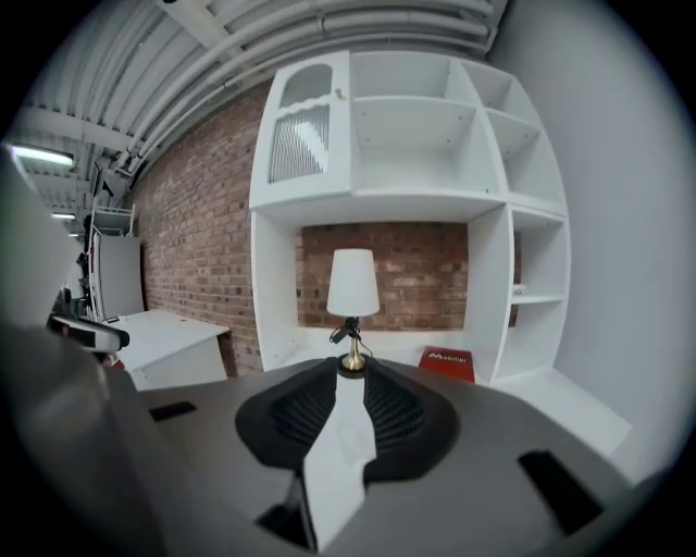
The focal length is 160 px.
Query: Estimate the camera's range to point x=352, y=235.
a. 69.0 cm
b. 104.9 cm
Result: a
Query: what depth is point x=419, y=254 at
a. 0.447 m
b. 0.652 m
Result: b
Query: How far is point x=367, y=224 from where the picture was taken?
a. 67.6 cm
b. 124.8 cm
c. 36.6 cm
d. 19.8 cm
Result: a
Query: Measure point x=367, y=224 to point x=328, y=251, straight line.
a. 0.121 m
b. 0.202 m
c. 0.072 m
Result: b
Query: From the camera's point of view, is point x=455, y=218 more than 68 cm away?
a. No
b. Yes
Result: a
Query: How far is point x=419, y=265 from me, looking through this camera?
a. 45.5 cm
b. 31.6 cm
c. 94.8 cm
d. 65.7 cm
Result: d
